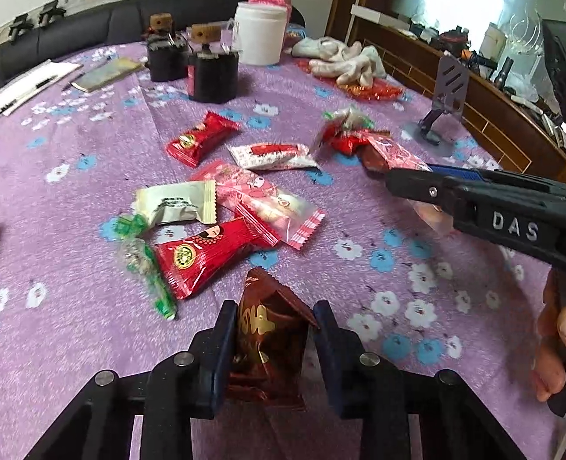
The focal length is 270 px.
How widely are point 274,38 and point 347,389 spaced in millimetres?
454

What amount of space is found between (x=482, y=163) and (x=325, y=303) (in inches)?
14.35

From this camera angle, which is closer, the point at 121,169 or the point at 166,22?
the point at 121,169

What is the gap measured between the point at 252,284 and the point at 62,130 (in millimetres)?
295

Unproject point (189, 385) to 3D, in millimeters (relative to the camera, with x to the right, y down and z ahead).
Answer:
(-28, 46, 67)

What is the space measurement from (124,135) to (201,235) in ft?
0.53

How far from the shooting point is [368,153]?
9.37 inches

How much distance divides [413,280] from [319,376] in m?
0.10

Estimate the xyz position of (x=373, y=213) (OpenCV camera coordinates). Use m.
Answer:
(0.074, -0.013, 0.211)

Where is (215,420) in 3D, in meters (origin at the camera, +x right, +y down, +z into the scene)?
(-0.032, 0.092, 0.103)

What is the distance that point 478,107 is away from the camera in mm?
685

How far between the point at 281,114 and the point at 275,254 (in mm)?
180

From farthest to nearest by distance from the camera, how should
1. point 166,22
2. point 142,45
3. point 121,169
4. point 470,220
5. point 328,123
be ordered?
point 142,45
point 166,22
point 328,123
point 121,169
point 470,220

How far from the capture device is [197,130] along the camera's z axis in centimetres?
21.3

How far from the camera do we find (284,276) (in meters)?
0.16

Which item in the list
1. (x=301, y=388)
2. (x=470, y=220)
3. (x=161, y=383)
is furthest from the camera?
(x=301, y=388)

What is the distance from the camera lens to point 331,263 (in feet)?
0.57

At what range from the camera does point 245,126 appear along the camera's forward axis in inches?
10.00

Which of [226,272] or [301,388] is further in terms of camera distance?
[226,272]

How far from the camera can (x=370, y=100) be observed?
1.155 ft

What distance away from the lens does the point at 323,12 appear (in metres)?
1.28

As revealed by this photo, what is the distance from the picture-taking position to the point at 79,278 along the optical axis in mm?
131

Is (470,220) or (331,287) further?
(331,287)
